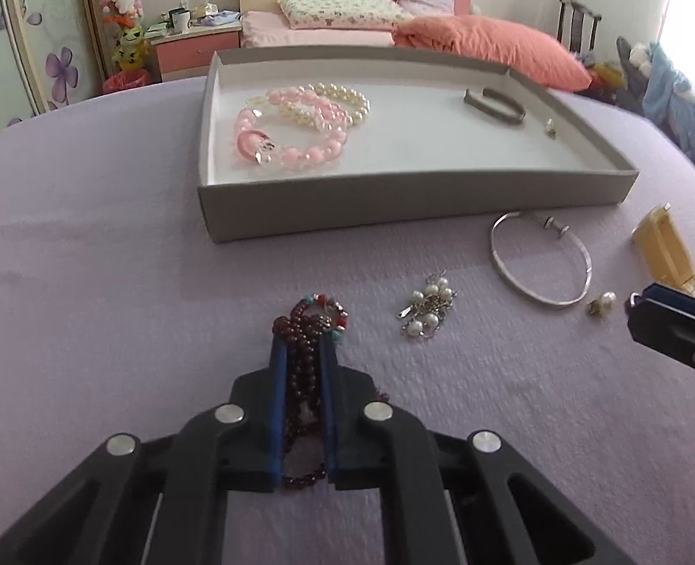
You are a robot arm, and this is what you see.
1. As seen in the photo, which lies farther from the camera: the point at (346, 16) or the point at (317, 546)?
The more distant is the point at (346, 16).
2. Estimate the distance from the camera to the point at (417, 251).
Maybe 17.4cm.
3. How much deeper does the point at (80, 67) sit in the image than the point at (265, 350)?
Roughly 102.8cm farther from the camera.
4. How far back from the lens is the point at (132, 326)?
Close to 13.0cm.
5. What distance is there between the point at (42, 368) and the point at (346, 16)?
It comes to 179.9cm.
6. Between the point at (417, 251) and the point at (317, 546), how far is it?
My estimate is 13.8cm.
